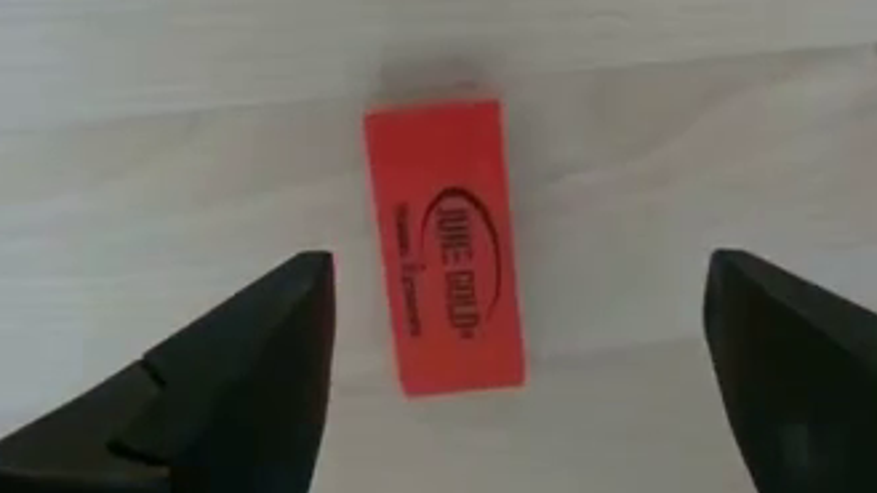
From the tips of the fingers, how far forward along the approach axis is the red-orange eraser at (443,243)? 23 millimeters along the approach axis.
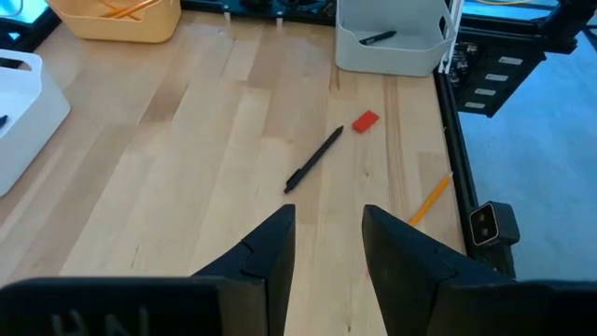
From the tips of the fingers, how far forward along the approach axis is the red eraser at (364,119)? 384 millimeters along the approach axis.
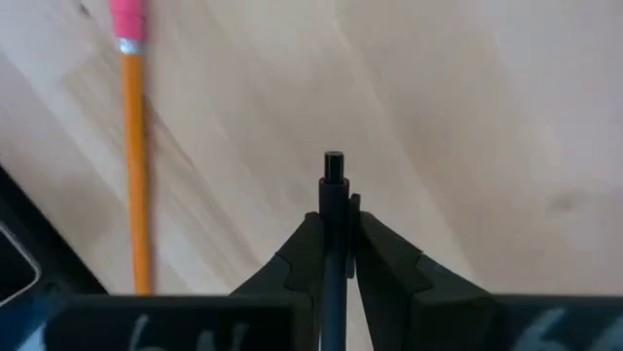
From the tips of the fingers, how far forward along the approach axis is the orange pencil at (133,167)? 51 millimeters along the approach axis.
